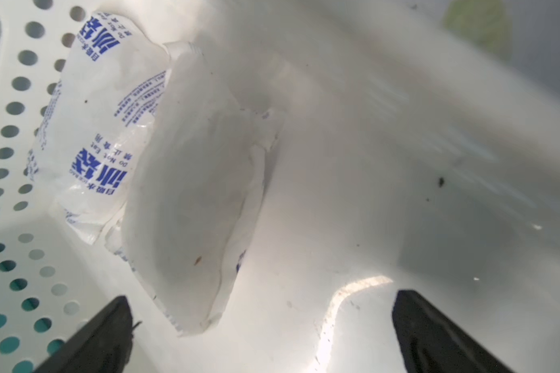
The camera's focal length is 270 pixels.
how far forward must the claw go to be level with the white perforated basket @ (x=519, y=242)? Roughly 1.1 cm.
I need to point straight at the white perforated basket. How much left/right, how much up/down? Right 9.2 cm; up 1.7 cm.
